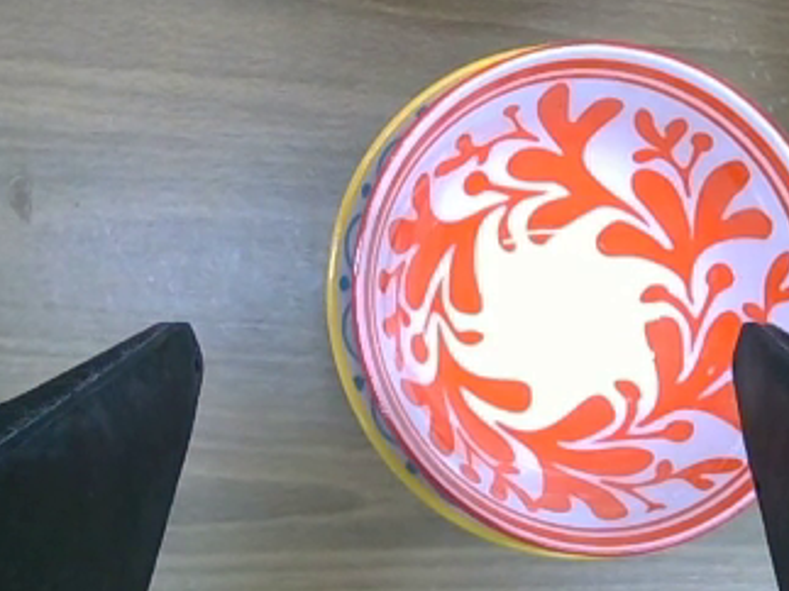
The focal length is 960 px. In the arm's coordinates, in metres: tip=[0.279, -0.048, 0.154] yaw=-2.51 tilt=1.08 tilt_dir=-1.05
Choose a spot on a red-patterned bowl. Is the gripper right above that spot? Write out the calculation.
Red-patterned bowl: at (582, 221)
Going straight down, the gripper lands at: (414, 368)
Offset right in the picture ≈ 0.048 m
Offset up in the picture ≈ 0.040 m
Picture right, in the arm's axes = (cos(yaw), sin(yaw)) = (cos(-2.51), sin(-2.51)) = (-0.807, -0.590)
Picture up, in the arm's axes = (-sin(yaw), cos(yaw)) = (0.590, -0.807)
Move = offset right * picture right + offset up * picture up = 0.048 * (-0.807, -0.590) + 0.040 * (0.590, -0.807) = (-0.015, -0.061) m
Goal = tip + move = (0.279, -0.048) + (-0.015, -0.061) = (0.264, -0.109) m
Distance to move = sqrt((-0.015)^2 + (-0.061)^2) = 0.063 m
Lined up (within 0.02 m)? 0.063 >= 0.02, so no
